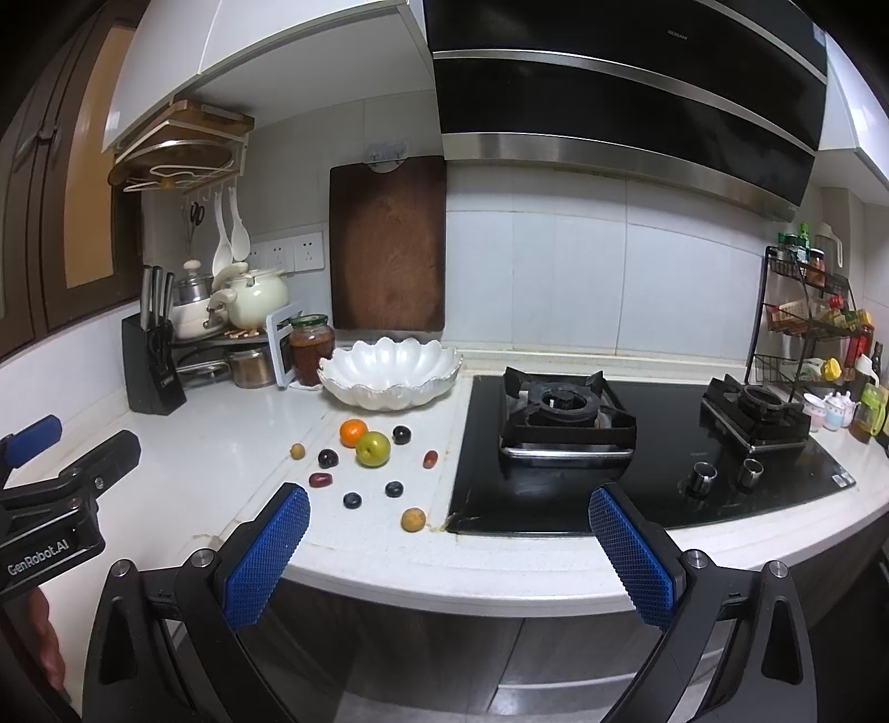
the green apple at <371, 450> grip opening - 0.05m
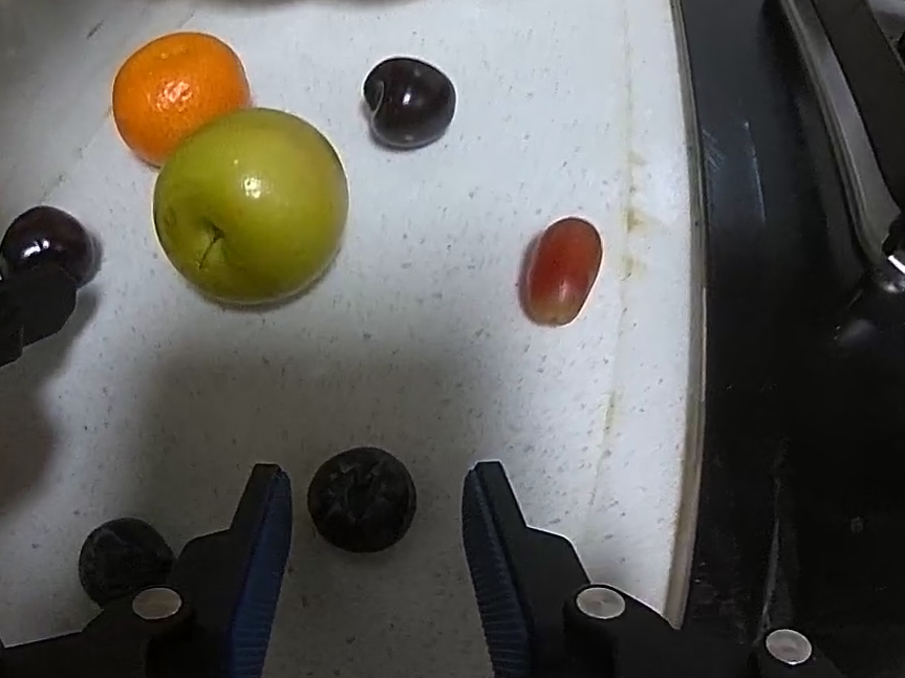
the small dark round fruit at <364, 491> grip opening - 0.02m
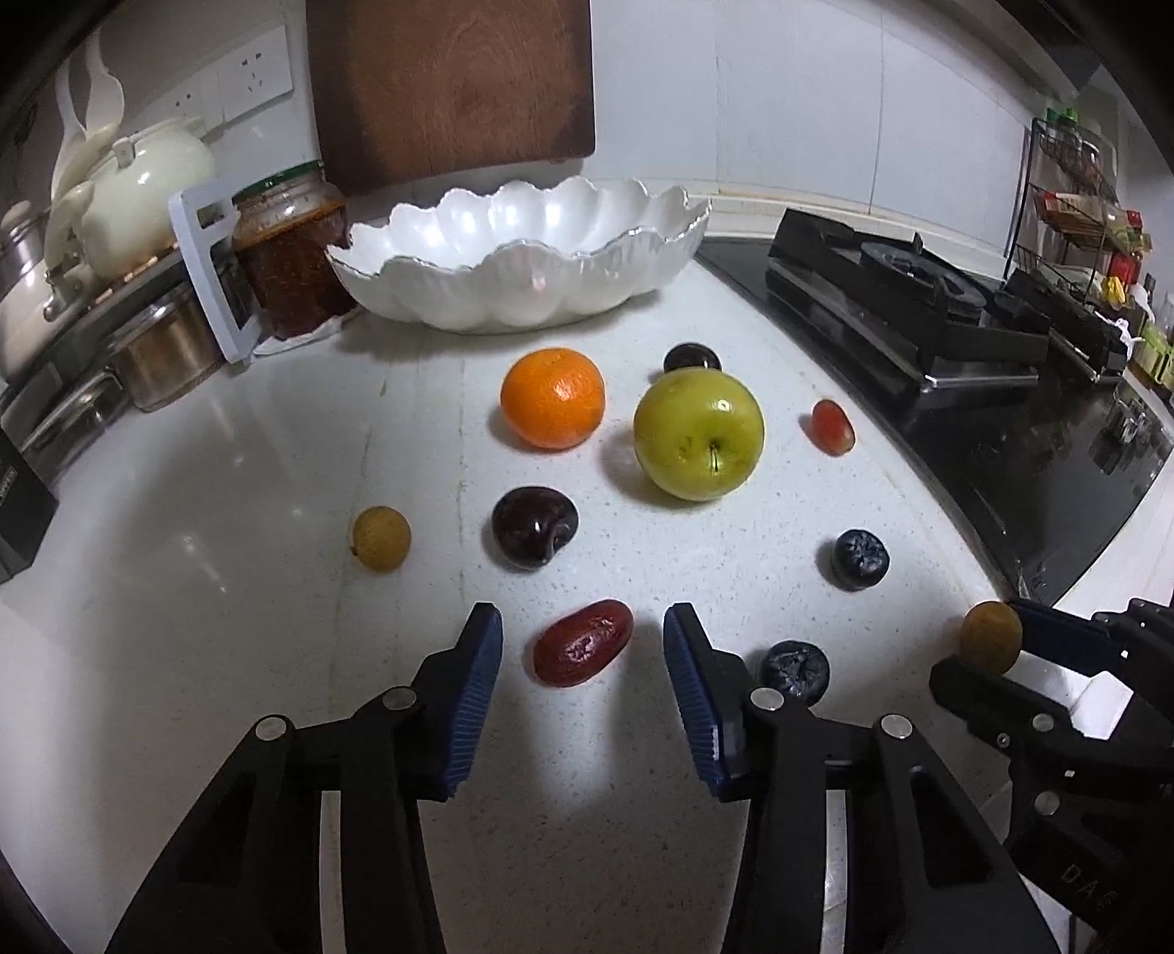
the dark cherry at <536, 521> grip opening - 0.03m
